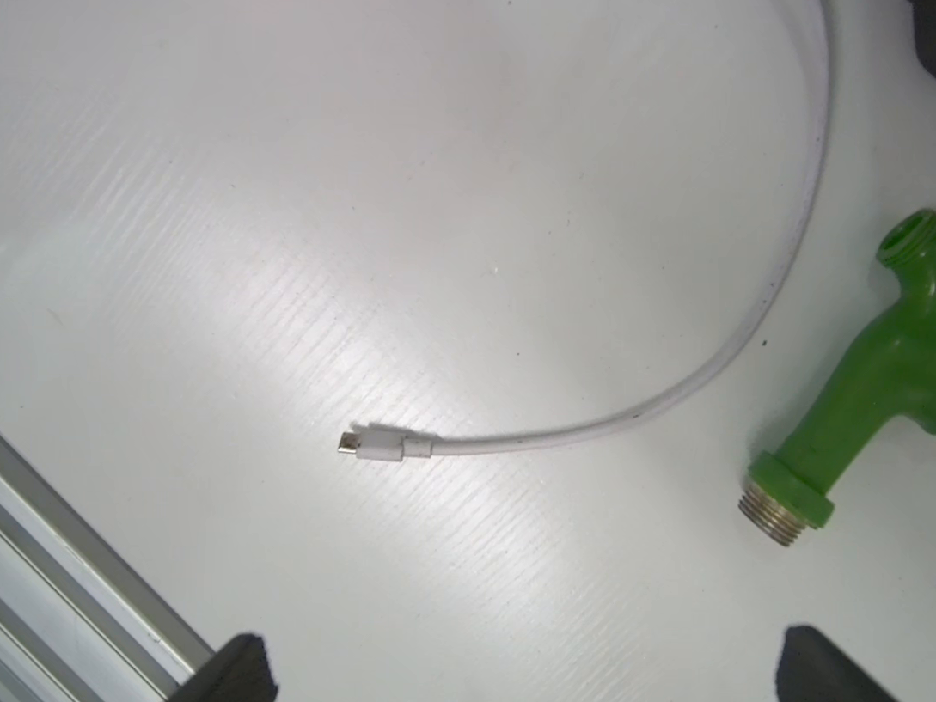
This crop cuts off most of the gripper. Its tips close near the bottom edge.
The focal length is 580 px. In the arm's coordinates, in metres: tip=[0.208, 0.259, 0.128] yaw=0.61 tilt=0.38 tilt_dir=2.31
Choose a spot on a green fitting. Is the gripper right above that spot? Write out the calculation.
Green fitting: at (889, 367)
Spot straight below the gripper: (539, 458)
Gap right in the image ≈ 0.109 m
Gap up in the image ≈ 0.035 m
Image right, in the arm's axes = (cos(yaw), sin(yaw)) = (cos(0.61), sin(0.61)) = (0.820, 0.573)
Image up, in the arm's axes = (-sin(yaw), cos(yaw)) = (-0.573, 0.820)
Move = gap right · image right + gap up · image up = 0.109 · (0.820, 0.573) + 0.035 · (-0.573, 0.820) = (0.069, 0.091) m
New position = tip + move = (0.208, 0.259) + (0.069, 0.091) = (0.277, 0.350) m
Distance to move = √(0.069² + 0.091²) = 0.114 m
Lined up (within 0.02 m)? 0.114 ≥ 0.02, so no
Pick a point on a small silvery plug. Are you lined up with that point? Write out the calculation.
Small silvery plug: at (346, 442)
Spot straight below the gripper: (539, 458)
Gap right in the image ≈ -0.071 m
Gap up in the image ≈ 0.003 m
Image right, in the arm's axes = (cos(yaw), sin(yaw)) = (cos(0.61), sin(0.61)) = (0.820, 0.573)
Image up, in the arm's axes = (-sin(yaw), cos(yaw)) = (-0.573, 0.820)
Move = gap right · image right + gap up · image up = -0.071 · (0.820, 0.573) + 0.003 · (-0.573, 0.820) = (-0.060, -0.038) m
New position = tip + move = (0.208, 0.259) + (-0.060, -0.038) = (0.148, 0.221) m
Distance to move = √((-0.060)² + (-0.038)²) = 0.071 m
Lined up (within 0.02 m)? 0.071 ≥ 0.02, so no
